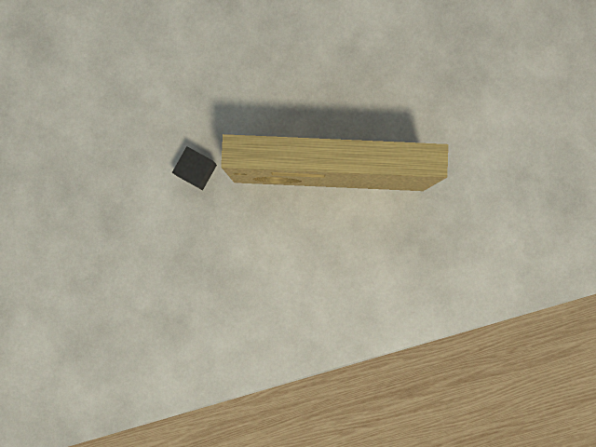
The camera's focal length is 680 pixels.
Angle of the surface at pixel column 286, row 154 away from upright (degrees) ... 90
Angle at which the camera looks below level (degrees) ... 87
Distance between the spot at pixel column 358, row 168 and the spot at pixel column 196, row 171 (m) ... 0.167
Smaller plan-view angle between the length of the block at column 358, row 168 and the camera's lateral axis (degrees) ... 3
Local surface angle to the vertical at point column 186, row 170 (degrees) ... 90
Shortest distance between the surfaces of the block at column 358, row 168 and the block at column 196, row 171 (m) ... 0.018
